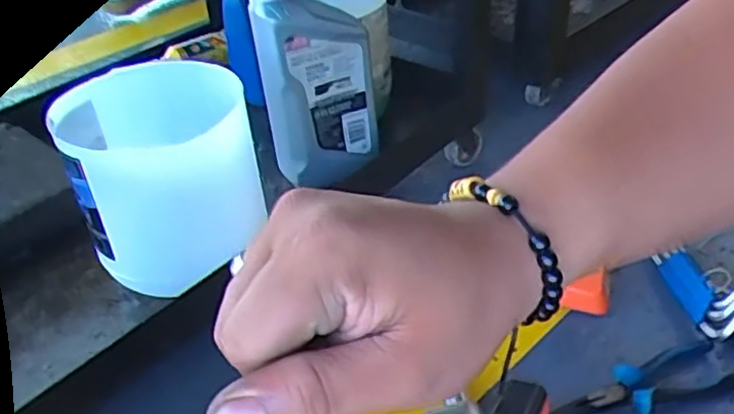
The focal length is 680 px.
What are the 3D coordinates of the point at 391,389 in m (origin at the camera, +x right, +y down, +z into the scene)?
(0.007, 0.055, 0.207)

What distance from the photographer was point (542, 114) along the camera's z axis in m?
1.00

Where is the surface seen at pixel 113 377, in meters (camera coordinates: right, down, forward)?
(-0.196, 0.132, 0.528)

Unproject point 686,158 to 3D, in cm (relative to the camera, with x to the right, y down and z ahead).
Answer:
(12.5, -1.9, 26.8)

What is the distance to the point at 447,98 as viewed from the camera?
0.82 metres

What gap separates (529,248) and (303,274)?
3.41 inches

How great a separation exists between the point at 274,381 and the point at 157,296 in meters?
0.43

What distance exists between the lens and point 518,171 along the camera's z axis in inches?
10.61

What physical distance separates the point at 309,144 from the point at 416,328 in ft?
1.67

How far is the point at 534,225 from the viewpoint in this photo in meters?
0.25

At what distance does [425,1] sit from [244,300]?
92.6 centimetres

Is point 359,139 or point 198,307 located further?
point 359,139

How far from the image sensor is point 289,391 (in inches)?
7.95

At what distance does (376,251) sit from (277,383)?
0.163 ft

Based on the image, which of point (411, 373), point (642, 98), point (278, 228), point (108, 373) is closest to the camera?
point (411, 373)

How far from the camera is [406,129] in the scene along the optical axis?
770 mm

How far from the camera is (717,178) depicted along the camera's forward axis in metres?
0.28

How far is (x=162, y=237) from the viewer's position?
0.59 metres

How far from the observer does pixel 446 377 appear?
0.21m

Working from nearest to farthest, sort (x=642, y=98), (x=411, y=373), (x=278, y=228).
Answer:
(x=411, y=373) < (x=278, y=228) < (x=642, y=98)

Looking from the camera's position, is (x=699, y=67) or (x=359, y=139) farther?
(x=359, y=139)

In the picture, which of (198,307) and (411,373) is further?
(198,307)

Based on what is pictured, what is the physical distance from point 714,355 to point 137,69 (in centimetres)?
56.6
